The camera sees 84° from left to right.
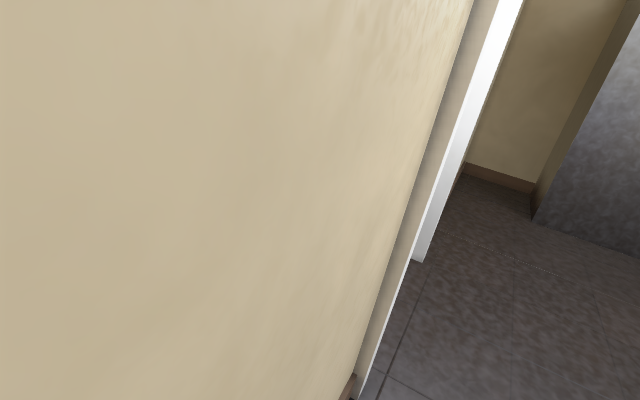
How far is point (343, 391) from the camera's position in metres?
1.238

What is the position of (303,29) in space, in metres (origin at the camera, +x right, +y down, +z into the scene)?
(-0.011, -0.109, 0.228)

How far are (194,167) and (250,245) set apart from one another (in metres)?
0.099

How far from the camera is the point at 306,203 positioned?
1.107 feet

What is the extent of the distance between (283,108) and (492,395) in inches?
66.47

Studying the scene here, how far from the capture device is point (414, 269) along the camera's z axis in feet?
7.138

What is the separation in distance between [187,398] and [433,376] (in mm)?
1500

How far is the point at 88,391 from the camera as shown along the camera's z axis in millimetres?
175

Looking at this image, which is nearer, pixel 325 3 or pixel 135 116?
pixel 135 116

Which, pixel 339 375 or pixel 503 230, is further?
pixel 503 230

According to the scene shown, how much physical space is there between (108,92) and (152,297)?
0.111 m

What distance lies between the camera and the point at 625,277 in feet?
8.328

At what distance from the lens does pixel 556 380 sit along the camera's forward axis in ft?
5.284

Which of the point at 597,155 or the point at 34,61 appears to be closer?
the point at 34,61

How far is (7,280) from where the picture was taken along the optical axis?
12.3 centimetres

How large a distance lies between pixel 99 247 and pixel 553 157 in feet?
12.569

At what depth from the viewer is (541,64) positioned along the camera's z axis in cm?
330.6

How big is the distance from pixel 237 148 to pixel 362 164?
267 mm

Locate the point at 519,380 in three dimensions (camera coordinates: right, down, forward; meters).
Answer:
(0.879, 0.796, 1.574)

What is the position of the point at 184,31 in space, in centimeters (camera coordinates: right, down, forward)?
(-5.7, -7.1, 15.0)

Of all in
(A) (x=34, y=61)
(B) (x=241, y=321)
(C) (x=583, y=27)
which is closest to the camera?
(A) (x=34, y=61)

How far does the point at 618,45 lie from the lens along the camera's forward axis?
8.429 ft

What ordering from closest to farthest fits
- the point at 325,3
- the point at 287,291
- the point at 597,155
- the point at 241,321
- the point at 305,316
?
the point at 325,3 < the point at 241,321 < the point at 287,291 < the point at 305,316 < the point at 597,155
